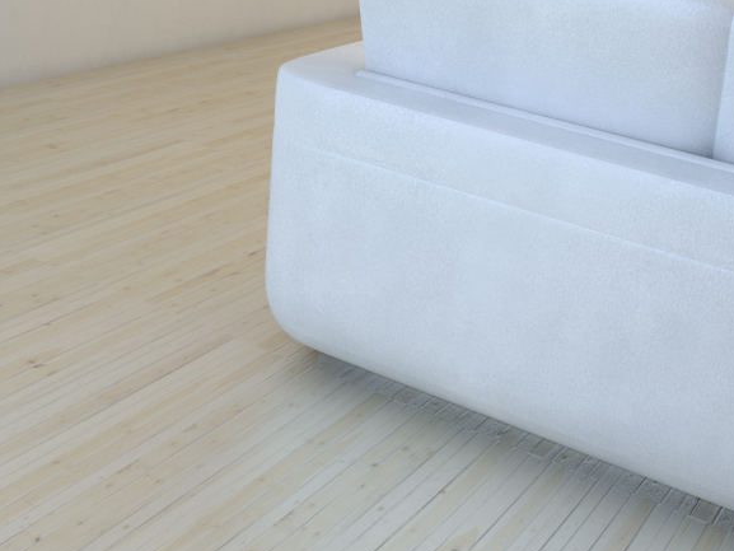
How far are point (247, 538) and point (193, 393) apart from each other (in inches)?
17.2

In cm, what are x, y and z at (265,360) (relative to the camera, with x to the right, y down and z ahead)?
(-20, 17, 220)

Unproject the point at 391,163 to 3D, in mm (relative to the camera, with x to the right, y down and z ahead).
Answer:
(41, -187, 1889)

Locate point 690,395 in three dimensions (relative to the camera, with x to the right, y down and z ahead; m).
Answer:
(0.50, 0.18, 1.72)

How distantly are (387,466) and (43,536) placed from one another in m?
0.56

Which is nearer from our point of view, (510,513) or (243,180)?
(510,513)

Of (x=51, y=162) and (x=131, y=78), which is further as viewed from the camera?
(x=131, y=78)

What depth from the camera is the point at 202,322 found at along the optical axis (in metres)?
2.33

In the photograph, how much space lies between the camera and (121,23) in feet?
13.4

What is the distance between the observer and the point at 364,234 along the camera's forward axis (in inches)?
77.3

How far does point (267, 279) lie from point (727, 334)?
2.90 ft

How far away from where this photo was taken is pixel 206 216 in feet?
9.39

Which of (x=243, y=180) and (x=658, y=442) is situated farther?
(x=243, y=180)

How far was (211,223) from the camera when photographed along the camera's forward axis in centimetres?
283

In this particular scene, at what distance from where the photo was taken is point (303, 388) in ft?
6.95

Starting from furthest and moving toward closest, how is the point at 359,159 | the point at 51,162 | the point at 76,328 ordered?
the point at 51,162
the point at 76,328
the point at 359,159

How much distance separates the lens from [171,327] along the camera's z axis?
2.30 m

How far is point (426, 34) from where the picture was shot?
1.90 m

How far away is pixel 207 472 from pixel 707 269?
33.6 inches

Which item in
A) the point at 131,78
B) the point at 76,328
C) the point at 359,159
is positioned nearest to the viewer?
the point at 359,159

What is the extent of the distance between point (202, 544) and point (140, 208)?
53.9 inches

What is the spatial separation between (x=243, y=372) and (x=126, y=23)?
2323mm

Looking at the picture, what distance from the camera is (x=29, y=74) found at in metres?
3.80
